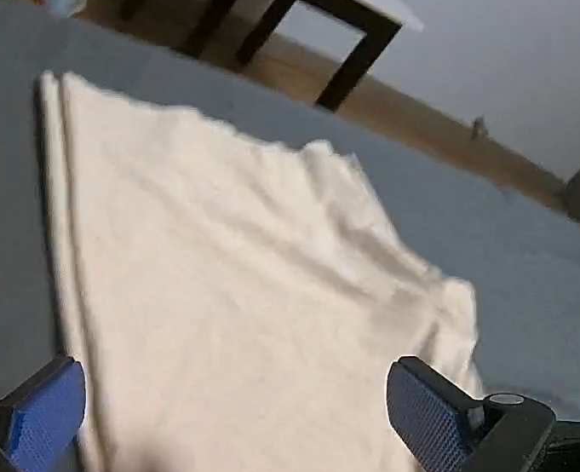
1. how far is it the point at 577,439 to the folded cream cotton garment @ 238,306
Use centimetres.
17.0
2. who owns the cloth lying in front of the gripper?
I can't tell who owns the cloth from the photo.
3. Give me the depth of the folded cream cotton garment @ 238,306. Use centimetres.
24.7
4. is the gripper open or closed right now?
The gripper is open, with its two fingers well apart.
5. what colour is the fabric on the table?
cream / off-white
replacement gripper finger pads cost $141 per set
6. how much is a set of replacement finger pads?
$141 per set
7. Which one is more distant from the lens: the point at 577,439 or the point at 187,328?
point at 187,328
